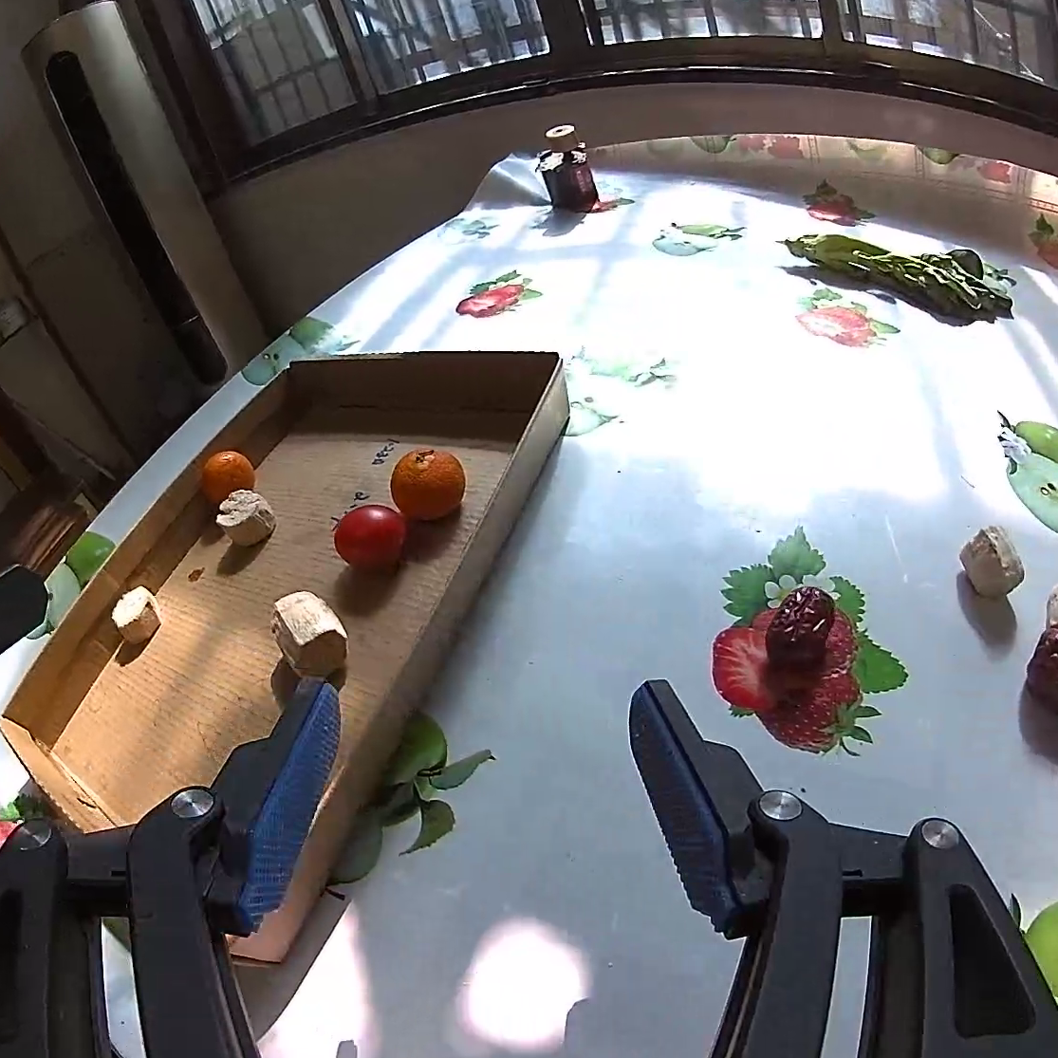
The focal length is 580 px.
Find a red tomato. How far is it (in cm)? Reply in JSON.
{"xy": [372, 533], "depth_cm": 24.6}
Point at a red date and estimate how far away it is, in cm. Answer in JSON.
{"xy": [799, 627], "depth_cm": 17.1}
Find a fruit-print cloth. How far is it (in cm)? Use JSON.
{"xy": [529, 961], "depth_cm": 13.9}
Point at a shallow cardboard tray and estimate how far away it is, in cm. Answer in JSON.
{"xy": [113, 726], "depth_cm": 23.7}
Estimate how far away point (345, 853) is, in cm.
17.6
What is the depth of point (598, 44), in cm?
97.2
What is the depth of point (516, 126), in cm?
111.0
